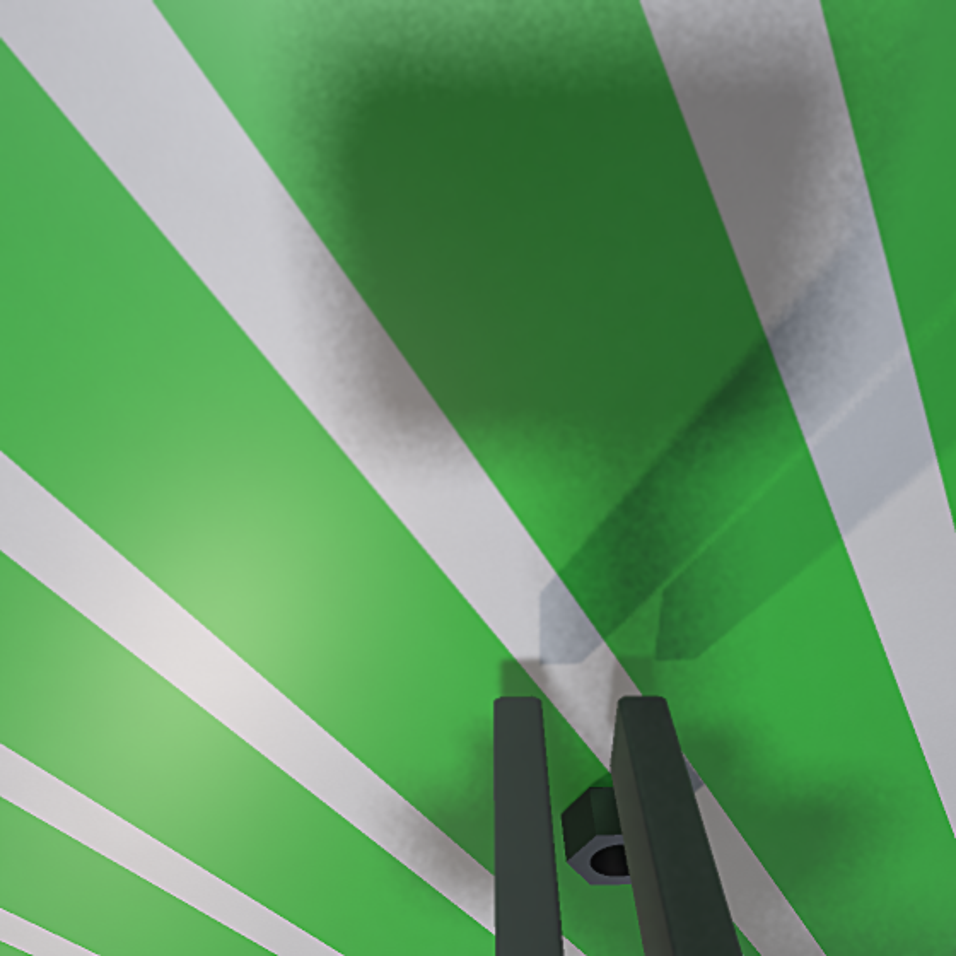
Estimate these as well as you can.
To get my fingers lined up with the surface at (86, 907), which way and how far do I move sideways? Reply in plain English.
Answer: 114 mm to the left or so.
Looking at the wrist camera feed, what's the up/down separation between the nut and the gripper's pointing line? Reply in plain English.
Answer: I'd say 35 mm down.
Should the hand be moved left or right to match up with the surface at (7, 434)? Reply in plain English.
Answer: It's left for the surface at (7, 434).
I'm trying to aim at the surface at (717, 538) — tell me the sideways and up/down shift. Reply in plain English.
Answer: You'd go 21 mm to the right and 31 mm up.
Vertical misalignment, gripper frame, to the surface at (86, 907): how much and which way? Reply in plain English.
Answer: Jog 84 mm down.
